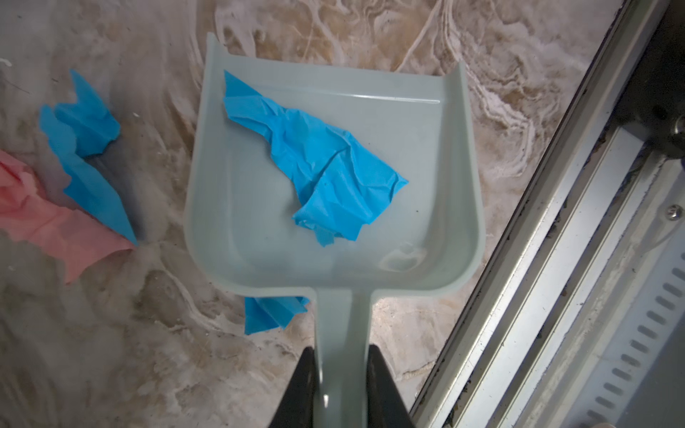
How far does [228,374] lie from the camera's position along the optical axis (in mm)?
159

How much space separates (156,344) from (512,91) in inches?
10.56

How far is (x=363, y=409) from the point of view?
0.269 ft

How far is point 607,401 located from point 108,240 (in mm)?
348

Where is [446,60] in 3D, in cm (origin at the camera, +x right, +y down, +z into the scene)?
(6.4, -9.2, 14.4)

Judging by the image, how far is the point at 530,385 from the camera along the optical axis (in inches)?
6.74

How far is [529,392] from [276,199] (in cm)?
21.5

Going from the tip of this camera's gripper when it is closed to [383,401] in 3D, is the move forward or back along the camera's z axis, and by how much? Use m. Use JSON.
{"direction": "back", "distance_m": 0.028}

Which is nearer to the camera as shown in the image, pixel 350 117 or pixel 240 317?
pixel 350 117

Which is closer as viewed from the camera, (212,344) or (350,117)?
(350,117)

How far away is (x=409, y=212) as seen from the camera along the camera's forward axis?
0.12 m

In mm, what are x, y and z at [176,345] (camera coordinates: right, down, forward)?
(-104, 72, 155)

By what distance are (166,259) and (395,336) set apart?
153 millimetres

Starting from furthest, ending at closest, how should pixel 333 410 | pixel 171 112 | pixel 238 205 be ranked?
pixel 171 112 > pixel 238 205 > pixel 333 410

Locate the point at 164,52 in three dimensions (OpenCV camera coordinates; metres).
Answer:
(-0.098, -0.091, 0.136)

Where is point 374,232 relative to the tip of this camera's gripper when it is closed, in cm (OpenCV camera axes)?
(1.9, -4.7, 2.9)

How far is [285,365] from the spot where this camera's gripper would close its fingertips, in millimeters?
82

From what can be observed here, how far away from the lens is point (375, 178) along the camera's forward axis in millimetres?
114

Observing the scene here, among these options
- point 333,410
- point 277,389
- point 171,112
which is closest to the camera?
point 333,410

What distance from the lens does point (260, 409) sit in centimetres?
16.2

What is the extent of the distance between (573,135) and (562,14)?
0.220 ft

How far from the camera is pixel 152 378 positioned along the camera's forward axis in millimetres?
156

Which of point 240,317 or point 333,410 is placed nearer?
point 333,410

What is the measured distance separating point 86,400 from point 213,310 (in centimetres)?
10.1

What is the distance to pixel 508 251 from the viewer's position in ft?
0.53

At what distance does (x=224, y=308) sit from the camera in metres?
0.15

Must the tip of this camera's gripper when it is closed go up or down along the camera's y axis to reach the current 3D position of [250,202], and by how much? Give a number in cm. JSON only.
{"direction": "up", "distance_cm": 6.1}
